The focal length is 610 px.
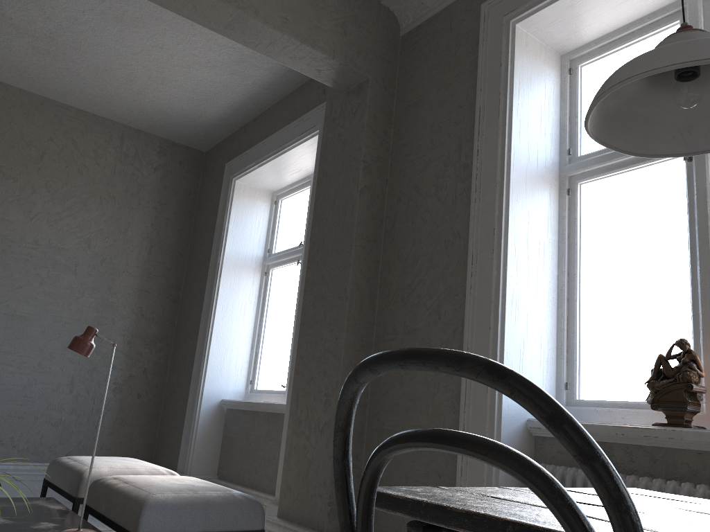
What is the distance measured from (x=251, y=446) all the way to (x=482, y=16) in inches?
131

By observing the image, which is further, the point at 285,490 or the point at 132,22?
the point at 132,22

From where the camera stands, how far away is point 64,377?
16.7ft

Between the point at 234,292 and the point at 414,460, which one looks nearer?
the point at 414,460

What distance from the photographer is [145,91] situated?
199 inches

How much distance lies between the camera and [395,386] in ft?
10.2

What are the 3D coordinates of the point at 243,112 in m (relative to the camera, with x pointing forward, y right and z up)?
(5.27, -1.19, 1.32)

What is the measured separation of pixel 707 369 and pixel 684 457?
36cm

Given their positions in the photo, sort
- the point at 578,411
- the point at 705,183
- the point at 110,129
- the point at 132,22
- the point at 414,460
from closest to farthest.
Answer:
1. the point at 705,183
2. the point at 578,411
3. the point at 414,460
4. the point at 132,22
5. the point at 110,129

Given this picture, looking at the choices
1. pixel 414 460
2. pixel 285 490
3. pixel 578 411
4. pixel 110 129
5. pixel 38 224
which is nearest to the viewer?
pixel 578 411

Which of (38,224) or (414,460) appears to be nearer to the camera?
(414,460)

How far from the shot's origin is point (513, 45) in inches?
117

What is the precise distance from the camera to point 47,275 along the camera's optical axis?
16.8 feet

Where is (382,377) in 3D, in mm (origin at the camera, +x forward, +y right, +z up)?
(3199, 5, -583)

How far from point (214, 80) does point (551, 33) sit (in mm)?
2783

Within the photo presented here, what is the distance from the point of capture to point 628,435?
2266 millimetres

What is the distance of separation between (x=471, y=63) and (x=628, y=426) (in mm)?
1942

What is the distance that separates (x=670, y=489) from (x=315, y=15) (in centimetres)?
284

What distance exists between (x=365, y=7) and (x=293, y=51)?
1.89ft

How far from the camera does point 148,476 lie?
304 centimetres

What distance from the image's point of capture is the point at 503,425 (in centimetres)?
253

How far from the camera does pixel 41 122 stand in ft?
17.2

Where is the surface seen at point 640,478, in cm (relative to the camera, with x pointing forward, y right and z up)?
(215, 91, -74)
